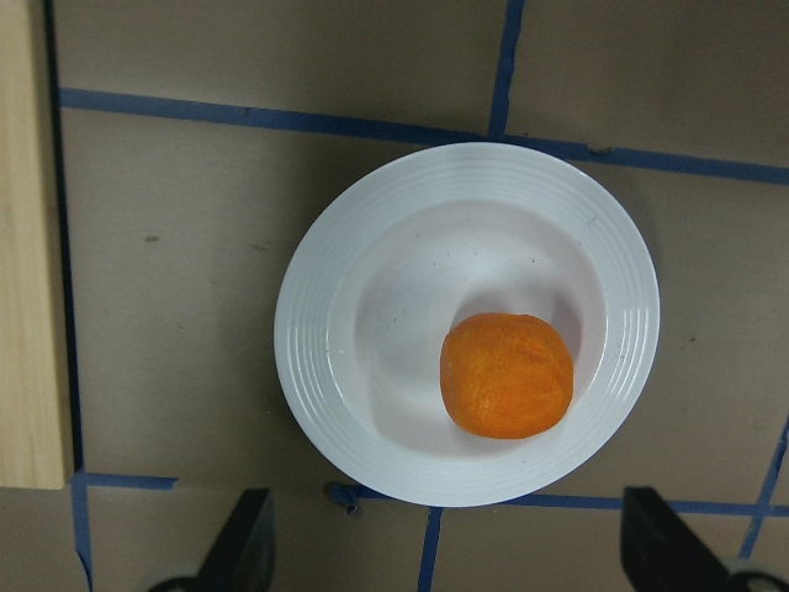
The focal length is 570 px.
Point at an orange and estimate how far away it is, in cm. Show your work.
Location: (506, 363)
Opposite edges: (440, 375), (572, 375)
Size in the image = 572 - 440 = 132 px
Real size: about 7.8 cm
Distance from the camera = focal length * real size / size in the image = 570 * 7.8 / 132 = 33.7 cm
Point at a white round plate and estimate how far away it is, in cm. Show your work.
Location: (459, 231)
Opposite edges: (275, 324), (657, 324)
Size in the image = 657 - 275 = 382 px
Real size: about 24.2 cm
Distance from the camera = focal length * real size / size in the image = 570 * 24.2 / 382 = 36.1 cm
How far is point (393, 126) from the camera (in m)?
0.351
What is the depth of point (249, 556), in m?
0.125
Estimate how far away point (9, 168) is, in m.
0.329
